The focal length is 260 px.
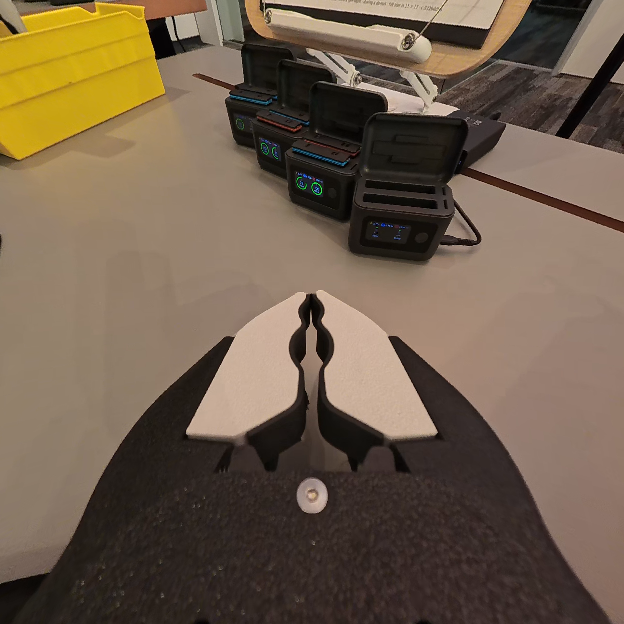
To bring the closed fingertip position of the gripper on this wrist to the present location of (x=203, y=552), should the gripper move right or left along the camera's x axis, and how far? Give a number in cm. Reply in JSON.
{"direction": "left", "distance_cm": 1.8}

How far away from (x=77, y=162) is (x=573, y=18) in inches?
239.49

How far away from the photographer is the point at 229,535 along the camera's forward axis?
4.4cm

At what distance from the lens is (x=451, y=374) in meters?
0.174

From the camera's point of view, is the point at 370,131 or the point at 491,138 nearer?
the point at 370,131

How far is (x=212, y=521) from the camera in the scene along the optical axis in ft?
0.151

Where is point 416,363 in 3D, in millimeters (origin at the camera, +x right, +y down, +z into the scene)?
(33, 17, 84)

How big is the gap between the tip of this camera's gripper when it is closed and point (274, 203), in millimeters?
181

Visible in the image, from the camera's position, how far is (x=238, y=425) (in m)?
0.066

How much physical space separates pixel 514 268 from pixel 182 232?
0.307 meters

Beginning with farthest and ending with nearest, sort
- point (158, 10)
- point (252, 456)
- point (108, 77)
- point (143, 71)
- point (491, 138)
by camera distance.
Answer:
1. point (158, 10)
2. point (143, 71)
3. point (108, 77)
4. point (491, 138)
5. point (252, 456)

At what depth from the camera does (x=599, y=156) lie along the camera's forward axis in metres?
0.330

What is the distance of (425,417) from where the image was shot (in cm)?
6.8

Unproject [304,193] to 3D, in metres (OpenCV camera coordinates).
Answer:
(-0.008, -0.120, 0.264)

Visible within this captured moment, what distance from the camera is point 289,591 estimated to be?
39 mm

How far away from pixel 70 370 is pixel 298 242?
19.9 centimetres

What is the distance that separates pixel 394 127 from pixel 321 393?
0.722 feet

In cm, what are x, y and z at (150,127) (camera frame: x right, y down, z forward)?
(-24.5, -28.0, 39.6)

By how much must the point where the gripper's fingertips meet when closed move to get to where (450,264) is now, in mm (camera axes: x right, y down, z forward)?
(122, -33, 86)

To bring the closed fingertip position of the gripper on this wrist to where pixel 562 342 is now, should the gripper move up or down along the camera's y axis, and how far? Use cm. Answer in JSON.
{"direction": "down", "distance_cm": 3.0}

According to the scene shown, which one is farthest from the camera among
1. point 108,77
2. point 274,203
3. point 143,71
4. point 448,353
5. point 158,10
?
point 158,10

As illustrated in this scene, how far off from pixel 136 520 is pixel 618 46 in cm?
156.7

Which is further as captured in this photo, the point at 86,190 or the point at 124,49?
the point at 124,49

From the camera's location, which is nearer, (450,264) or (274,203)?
(450,264)

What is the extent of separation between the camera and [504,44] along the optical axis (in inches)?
118.85

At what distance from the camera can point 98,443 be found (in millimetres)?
154

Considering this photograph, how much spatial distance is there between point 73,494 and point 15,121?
0.451m
